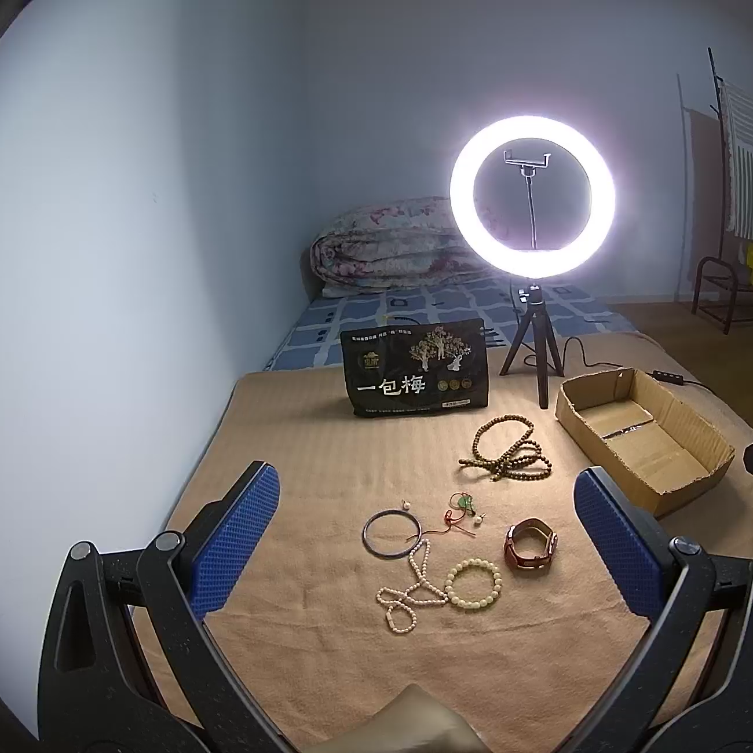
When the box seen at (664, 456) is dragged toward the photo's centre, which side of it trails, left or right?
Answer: right
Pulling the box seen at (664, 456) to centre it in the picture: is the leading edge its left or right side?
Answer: left
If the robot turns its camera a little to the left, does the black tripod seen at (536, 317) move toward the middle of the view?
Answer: no
